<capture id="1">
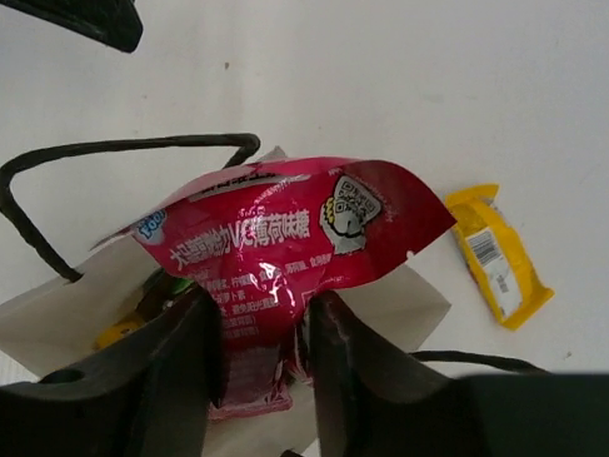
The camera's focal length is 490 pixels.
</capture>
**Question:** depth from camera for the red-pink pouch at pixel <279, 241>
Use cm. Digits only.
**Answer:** 12.6

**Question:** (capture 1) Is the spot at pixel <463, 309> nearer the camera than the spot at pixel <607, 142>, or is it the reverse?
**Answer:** spot at pixel <463, 309>

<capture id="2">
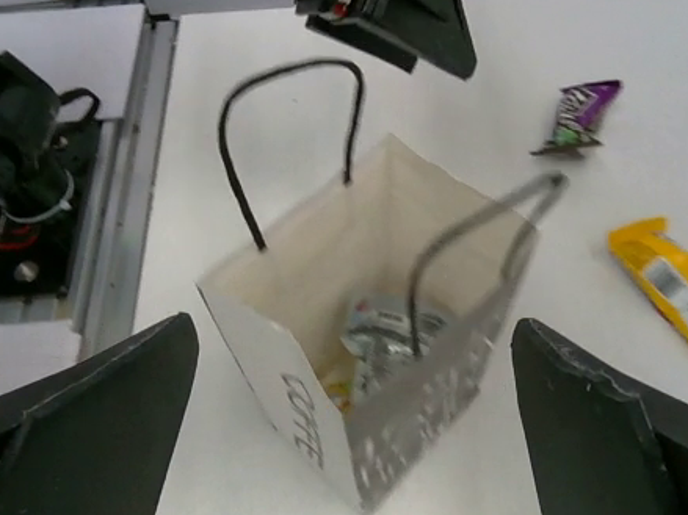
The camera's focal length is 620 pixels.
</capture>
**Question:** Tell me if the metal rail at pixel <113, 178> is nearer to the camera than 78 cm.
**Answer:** Yes.

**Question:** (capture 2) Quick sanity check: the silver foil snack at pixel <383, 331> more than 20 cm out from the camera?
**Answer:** Yes.

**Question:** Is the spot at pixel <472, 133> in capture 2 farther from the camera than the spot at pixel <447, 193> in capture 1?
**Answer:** Yes.

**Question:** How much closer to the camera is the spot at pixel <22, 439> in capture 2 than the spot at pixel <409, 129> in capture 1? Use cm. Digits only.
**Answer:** 39.5

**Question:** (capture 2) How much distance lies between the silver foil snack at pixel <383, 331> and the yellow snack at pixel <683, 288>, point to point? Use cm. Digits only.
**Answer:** 24.6

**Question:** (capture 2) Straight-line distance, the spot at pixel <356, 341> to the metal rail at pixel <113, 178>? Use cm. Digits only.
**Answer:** 32.5

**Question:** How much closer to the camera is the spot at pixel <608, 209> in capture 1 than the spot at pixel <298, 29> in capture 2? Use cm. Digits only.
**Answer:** 20.3

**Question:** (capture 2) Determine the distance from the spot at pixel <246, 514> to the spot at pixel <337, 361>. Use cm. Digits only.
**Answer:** 12.5

